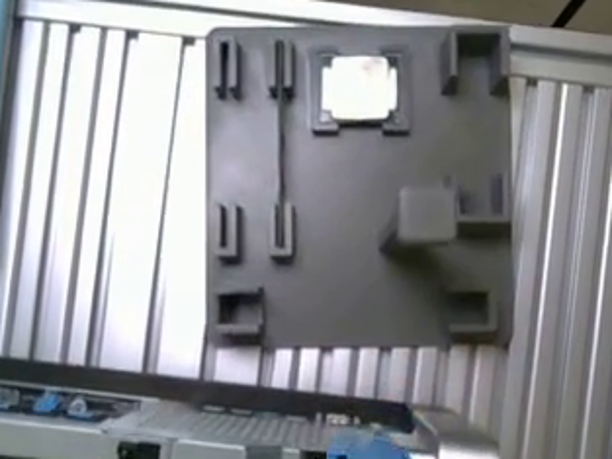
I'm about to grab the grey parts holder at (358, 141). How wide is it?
0.198 m
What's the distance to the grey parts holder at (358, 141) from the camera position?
0.522 m
